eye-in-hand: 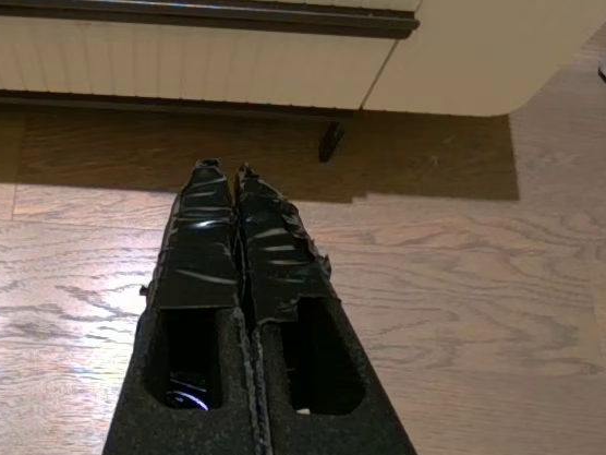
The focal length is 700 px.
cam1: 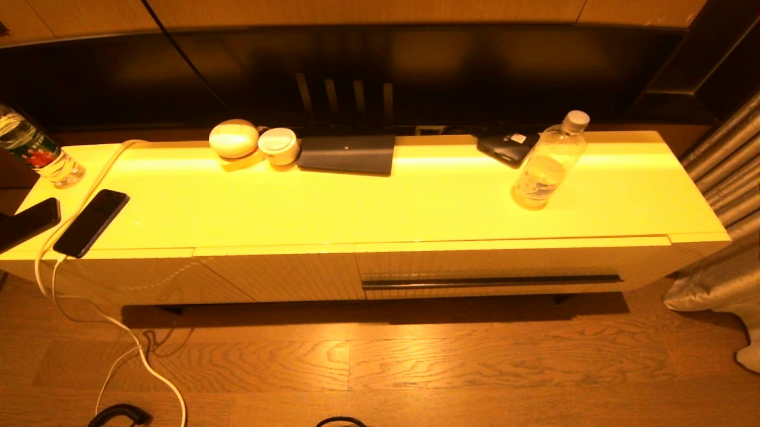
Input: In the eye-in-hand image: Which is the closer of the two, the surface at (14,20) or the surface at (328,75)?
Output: The surface at (14,20)
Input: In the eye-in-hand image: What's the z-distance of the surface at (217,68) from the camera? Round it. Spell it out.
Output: Sixty-two centimetres
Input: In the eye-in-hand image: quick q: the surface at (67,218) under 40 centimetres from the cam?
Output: No
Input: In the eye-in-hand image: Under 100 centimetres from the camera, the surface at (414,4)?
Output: Yes
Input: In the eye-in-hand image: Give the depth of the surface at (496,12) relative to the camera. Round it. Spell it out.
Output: Fifty-seven centimetres
